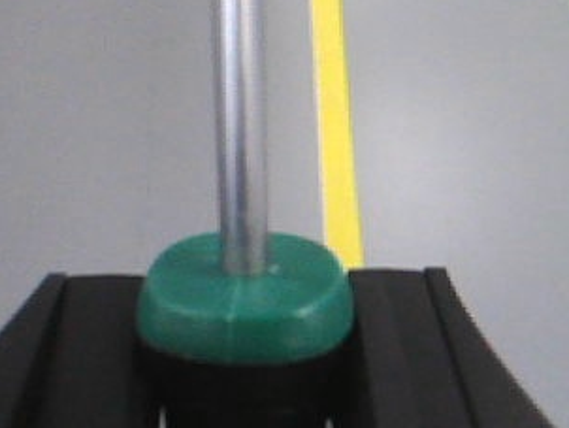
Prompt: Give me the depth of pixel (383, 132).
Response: approx. 1.535m

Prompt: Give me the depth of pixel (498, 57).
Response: approx. 1.677m

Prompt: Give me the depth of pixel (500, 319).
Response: approx. 1.382m

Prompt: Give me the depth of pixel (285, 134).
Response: approx. 1.490m

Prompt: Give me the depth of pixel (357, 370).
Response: approx. 0.106m

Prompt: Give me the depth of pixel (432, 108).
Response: approx. 1.582m

